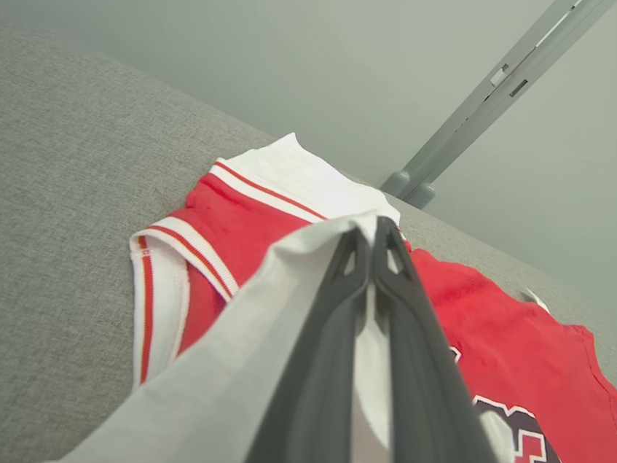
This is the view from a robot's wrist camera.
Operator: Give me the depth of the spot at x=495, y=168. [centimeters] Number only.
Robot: 67.0
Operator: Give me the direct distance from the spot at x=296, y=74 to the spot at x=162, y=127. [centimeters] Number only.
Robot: 36.5
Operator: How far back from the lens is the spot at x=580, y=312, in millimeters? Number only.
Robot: 428
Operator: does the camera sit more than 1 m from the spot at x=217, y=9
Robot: no
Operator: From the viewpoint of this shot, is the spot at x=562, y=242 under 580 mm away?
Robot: no
